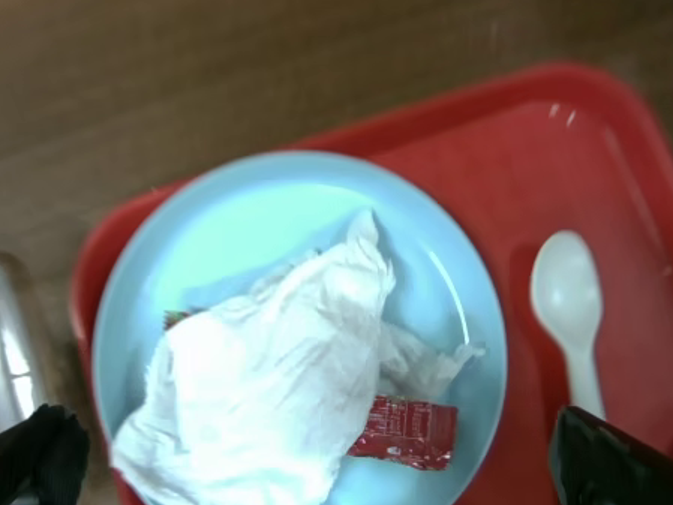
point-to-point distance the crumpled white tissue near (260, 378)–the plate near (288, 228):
7.3 cm
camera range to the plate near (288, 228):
23.7 cm
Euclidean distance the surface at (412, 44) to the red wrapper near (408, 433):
20.0 cm
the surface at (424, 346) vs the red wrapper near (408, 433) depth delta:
3.4 cm
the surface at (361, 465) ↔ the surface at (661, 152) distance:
20.8 cm
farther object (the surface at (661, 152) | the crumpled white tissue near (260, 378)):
the surface at (661, 152)
